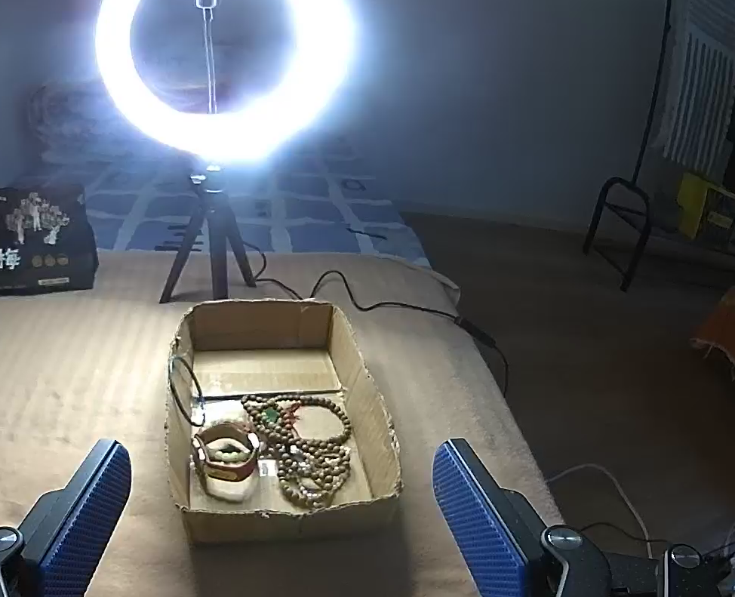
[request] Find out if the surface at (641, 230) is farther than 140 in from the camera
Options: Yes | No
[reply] No
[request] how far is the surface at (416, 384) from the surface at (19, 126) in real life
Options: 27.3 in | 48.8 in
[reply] 48.8 in
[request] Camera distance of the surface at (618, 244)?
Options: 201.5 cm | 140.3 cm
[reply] 201.5 cm
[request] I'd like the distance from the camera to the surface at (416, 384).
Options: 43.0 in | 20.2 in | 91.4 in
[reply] 20.2 in
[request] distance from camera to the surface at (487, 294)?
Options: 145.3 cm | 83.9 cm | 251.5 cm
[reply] 145.3 cm
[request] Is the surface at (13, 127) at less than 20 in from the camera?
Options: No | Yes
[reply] No
